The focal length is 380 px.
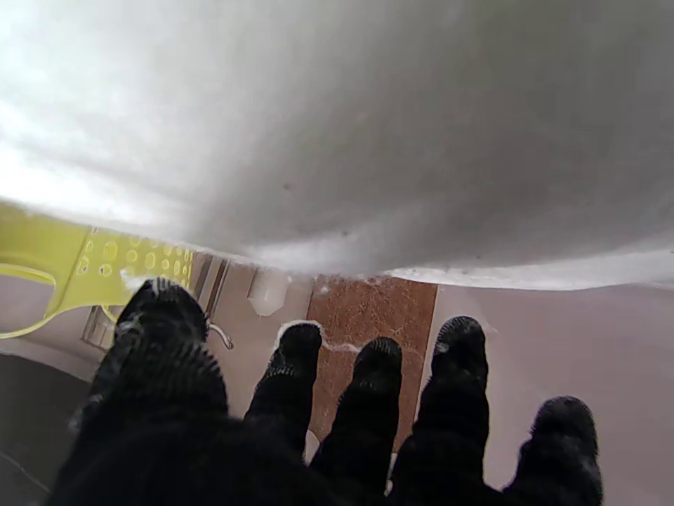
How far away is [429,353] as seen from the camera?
436mm

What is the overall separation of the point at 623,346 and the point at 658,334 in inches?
1.31

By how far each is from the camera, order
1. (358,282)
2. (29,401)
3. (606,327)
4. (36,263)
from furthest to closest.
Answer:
(29,401)
(358,282)
(606,327)
(36,263)

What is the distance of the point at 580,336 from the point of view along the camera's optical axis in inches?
15.48

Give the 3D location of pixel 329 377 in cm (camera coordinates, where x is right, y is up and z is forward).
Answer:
(-0.9, -15.5, 46.9)

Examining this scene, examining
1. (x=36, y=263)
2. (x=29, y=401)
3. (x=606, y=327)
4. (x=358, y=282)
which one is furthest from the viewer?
(x=29, y=401)

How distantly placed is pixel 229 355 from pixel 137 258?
8.51 inches

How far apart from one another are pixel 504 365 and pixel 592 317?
0.333ft

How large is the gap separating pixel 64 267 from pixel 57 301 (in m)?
0.028

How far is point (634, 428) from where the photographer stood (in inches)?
14.11

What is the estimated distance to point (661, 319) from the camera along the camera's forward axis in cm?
37.6

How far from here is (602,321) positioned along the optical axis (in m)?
0.391

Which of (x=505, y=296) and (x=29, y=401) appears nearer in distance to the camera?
(x=505, y=296)

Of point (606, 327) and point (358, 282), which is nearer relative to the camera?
point (606, 327)

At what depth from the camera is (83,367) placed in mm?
640

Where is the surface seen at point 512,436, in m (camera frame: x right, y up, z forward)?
(0.181, -0.188, 0.385)

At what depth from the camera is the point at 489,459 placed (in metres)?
0.387

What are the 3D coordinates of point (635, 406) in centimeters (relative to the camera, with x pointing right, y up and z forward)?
(29.0, -14.9, 36.3)

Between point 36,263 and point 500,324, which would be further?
point 500,324

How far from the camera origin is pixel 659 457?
0.347m

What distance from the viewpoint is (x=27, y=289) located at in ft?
2.411

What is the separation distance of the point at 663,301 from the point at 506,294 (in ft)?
0.477

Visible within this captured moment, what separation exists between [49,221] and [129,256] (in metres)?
0.068
